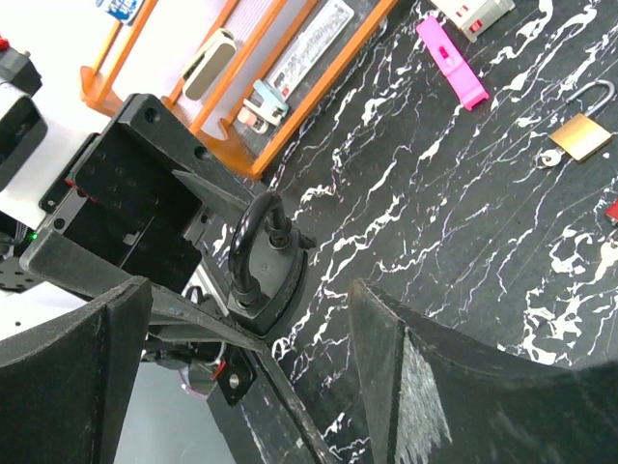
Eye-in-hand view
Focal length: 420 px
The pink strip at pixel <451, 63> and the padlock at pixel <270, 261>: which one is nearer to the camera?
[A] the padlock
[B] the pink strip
A
